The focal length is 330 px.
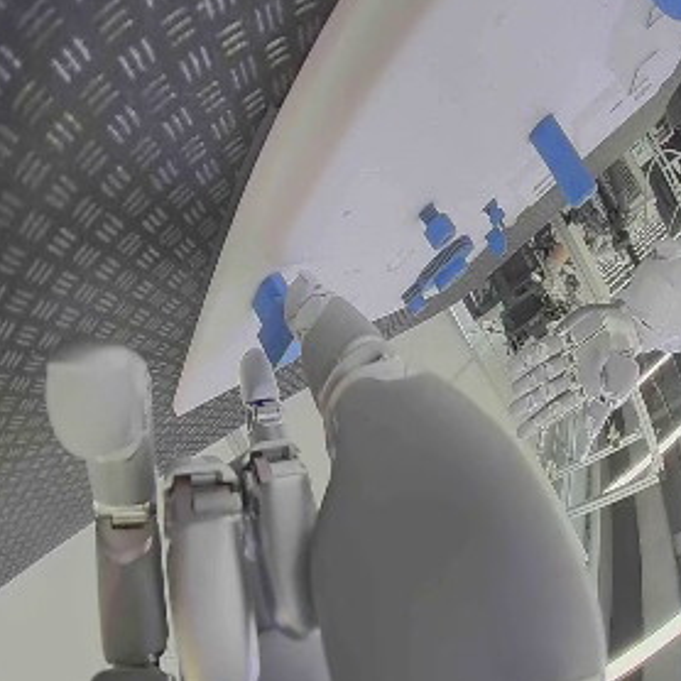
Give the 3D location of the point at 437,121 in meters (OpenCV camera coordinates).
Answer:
(0.030, -0.057, 0.098)

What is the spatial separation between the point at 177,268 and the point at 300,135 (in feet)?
0.176

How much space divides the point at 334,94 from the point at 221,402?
0.661 ft

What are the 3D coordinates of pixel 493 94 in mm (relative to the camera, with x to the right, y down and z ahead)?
(51, -70, 98)

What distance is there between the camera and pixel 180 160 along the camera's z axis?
76 millimetres

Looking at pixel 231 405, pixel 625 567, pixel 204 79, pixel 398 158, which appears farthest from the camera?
pixel 625 567

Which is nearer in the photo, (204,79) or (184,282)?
(204,79)

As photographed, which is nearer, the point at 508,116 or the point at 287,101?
the point at 287,101

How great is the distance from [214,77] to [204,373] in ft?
0.411

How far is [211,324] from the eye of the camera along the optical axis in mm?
135

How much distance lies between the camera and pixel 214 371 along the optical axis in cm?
17.4

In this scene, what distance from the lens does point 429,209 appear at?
14.8 centimetres

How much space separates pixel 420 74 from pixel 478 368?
5.072ft

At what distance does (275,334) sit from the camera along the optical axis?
0.130 meters

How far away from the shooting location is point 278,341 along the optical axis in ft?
0.428

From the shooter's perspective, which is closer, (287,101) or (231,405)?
(287,101)

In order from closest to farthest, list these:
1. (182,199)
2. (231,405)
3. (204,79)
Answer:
(204,79) < (182,199) < (231,405)

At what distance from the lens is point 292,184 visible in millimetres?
95

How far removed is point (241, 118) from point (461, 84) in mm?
62

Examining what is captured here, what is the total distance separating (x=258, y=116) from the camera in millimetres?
82

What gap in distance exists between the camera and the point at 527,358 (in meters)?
0.366

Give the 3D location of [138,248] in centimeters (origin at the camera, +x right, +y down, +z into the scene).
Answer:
(-5.8, -2.3, 8.6)

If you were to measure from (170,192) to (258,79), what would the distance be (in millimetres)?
32
